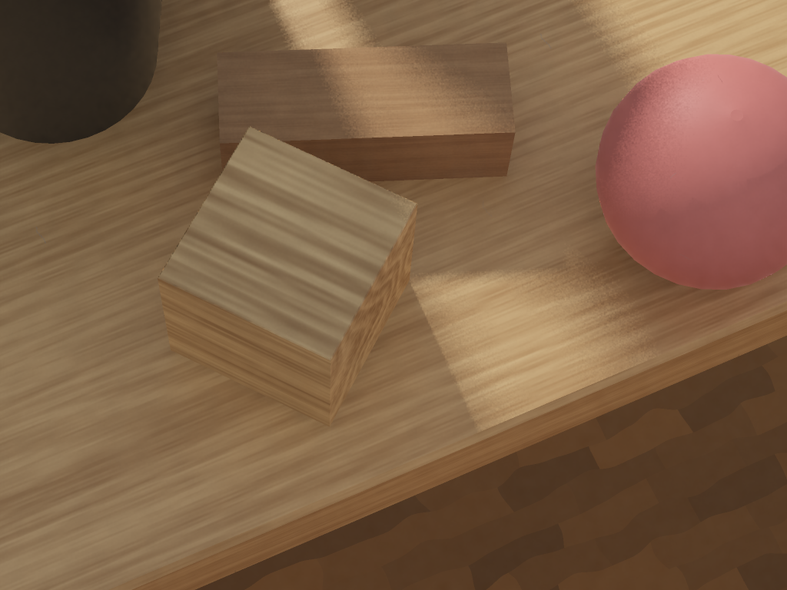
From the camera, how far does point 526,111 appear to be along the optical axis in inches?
23.44

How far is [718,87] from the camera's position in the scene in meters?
0.53

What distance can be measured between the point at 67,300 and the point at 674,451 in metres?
0.96

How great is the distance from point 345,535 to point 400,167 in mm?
880

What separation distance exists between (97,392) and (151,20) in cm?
10.7

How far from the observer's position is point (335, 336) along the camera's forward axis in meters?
0.51

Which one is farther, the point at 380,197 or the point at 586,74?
the point at 586,74

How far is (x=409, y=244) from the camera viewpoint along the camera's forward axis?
1.777 ft

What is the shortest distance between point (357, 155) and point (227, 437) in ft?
0.30

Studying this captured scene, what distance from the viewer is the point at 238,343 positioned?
527mm

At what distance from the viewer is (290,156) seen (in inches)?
20.80

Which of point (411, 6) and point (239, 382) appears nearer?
point (239, 382)

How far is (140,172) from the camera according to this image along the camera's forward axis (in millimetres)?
582

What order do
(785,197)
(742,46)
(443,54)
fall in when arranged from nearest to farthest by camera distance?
1. (785,197)
2. (443,54)
3. (742,46)

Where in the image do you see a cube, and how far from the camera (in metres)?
[288,275], 0.514 metres

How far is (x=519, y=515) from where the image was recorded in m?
1.44

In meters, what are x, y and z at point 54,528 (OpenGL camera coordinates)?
(-0.094, -0.065, -0.537)

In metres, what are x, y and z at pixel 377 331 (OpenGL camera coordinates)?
(-0.005, -0.010, -0.557)

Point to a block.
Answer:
(376, 107)
